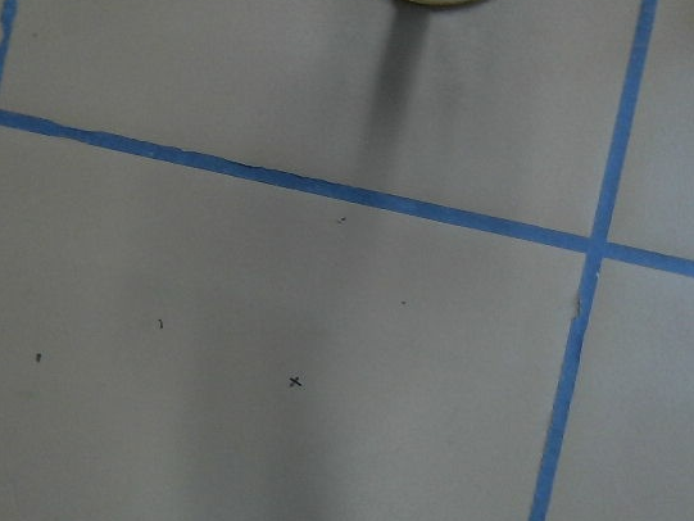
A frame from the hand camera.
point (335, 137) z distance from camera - 0.382 meters
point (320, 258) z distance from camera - 0.379 meters
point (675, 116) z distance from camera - 0.381 meters
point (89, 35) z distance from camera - 0.384 meters
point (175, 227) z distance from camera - 0.380 meters
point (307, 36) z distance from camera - 0.383 meters
